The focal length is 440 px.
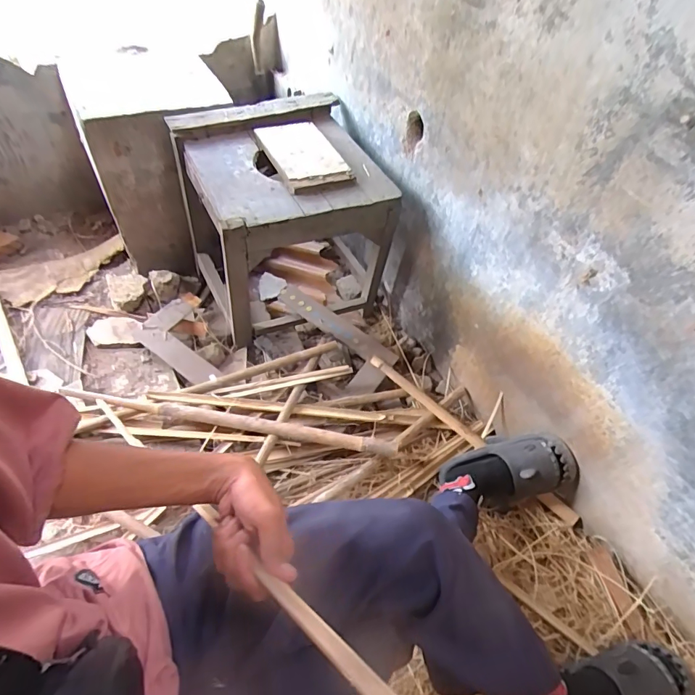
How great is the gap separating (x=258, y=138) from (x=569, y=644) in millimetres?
1227

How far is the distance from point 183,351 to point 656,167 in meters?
1.036

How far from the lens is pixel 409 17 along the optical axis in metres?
0.938

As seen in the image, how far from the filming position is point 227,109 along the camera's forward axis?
1.064m

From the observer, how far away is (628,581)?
86.1 cm

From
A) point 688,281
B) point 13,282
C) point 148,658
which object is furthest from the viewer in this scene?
point 13,282

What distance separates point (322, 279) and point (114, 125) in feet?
2.230

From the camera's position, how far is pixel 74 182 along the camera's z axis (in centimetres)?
137.3

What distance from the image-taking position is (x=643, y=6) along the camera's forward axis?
1.806ft

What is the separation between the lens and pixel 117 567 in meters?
0.534

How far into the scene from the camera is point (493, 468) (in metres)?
0.938

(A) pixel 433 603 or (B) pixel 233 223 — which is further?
(B) pixel 233 223

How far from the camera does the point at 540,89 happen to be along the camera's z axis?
706 millimetres

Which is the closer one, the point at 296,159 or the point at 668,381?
the point at 668,381

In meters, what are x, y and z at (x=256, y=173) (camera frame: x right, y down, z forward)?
(-0.204, -0.389, 0.984)

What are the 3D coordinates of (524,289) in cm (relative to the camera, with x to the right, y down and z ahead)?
(34.9, -11.5, 86.9)

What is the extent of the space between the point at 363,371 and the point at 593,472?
1.859 ft

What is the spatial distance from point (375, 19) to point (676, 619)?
1.390 metres

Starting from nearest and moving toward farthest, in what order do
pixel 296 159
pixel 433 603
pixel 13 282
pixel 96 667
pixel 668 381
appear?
pixel 96 667 → pixel 433 603 → pixel 668 381 → pixel 296 159 → pixel 13 282

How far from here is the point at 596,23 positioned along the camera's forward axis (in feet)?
1.967

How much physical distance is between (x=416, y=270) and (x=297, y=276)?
41.5 centimetres

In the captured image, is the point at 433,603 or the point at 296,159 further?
the point at 296,159

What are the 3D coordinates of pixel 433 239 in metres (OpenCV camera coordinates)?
(0.210, -0.264, 1.077)
